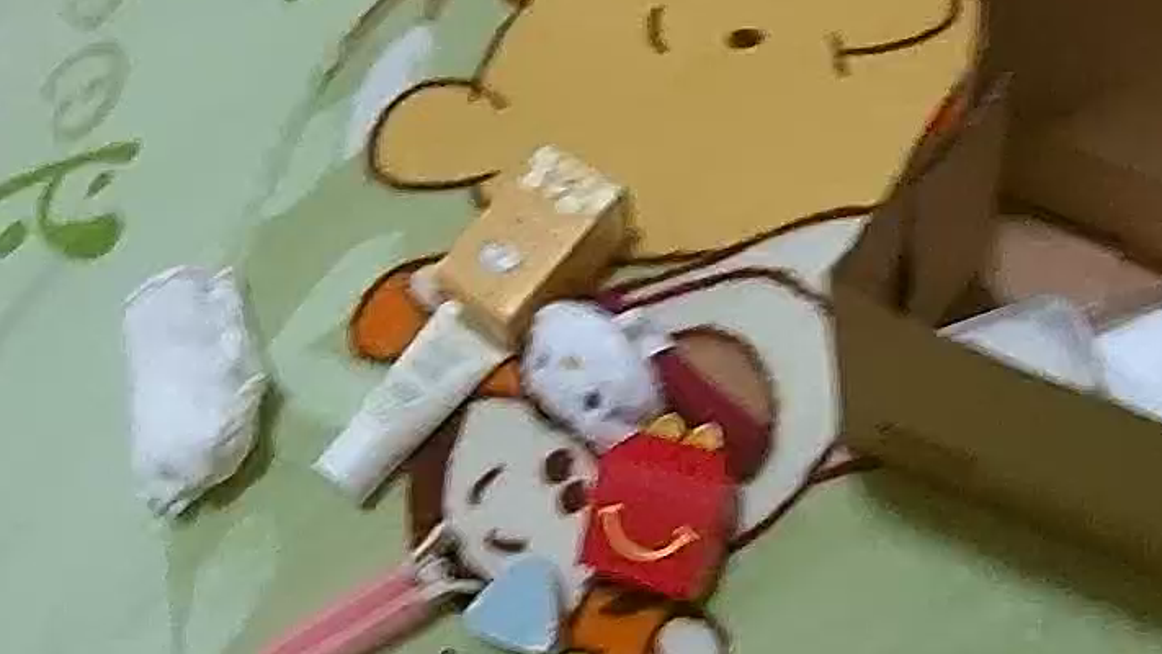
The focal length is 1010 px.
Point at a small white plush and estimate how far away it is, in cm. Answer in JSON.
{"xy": [594, 367], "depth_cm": 40.8}
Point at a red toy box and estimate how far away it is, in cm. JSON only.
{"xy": [659, 522], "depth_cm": 38.5}
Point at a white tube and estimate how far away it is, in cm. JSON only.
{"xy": [414, 399], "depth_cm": 44.6}
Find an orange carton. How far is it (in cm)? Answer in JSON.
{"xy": [536, 236], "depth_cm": 43.7}
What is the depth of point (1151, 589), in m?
0.38
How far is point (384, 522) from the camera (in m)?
0.44
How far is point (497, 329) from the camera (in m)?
0.44
